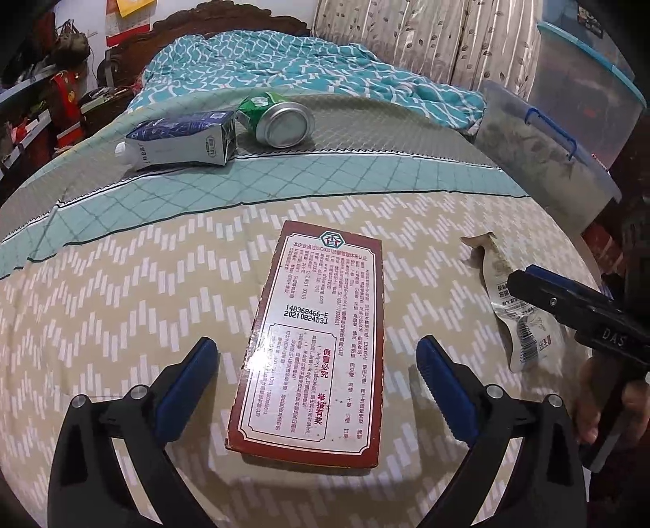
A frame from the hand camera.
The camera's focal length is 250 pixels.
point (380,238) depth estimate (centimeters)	18
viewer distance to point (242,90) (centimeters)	38
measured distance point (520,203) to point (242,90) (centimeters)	54
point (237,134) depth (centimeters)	28
